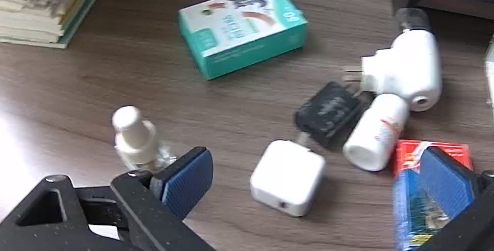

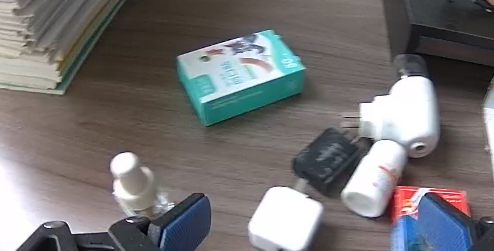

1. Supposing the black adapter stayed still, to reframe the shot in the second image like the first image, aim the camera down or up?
down
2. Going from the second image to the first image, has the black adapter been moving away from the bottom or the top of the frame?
the bottom
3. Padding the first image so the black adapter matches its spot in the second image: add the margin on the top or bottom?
top
